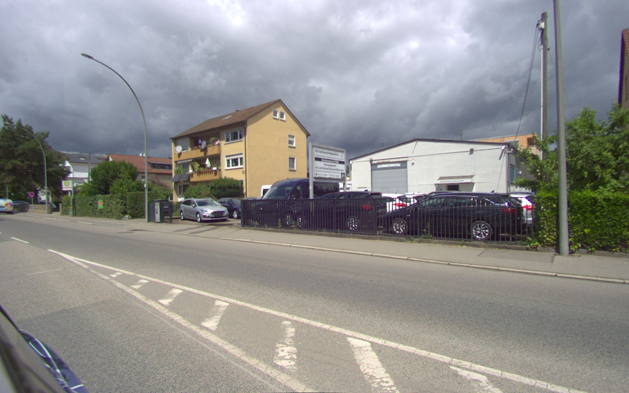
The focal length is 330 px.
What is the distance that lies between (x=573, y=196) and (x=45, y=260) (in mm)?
13232

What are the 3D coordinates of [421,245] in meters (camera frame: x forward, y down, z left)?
(9.77, 1.45, -3.34)

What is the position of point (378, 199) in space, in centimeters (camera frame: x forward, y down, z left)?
(1126, 15, -238)

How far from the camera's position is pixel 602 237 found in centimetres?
760

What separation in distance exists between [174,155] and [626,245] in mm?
42703

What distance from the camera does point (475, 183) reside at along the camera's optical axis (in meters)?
28.1

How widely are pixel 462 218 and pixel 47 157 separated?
175 ft

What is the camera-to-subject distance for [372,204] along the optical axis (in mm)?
11428

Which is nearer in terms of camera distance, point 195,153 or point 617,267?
point 617,267

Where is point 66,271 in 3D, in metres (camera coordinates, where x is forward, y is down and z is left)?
(6.93, 1.56, 5.14)

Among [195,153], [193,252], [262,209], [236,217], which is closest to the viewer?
[193,252]

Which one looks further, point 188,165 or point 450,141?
point 188,165

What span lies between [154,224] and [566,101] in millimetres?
21284

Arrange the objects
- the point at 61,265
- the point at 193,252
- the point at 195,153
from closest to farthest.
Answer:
the point at 61,265 → the point at 193,252 → the point at 195,153

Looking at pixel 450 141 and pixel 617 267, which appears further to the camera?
pixel 450 141

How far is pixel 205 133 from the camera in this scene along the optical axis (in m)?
38.3

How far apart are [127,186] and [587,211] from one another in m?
26.8

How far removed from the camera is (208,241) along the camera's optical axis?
12.5 m

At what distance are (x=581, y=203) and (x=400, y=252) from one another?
4331 millimetres

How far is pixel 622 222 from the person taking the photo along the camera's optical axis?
24.1 ft

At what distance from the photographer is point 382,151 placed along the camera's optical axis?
33.6 meters

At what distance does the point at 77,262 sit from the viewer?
7952 mm

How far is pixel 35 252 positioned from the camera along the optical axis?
9586mm
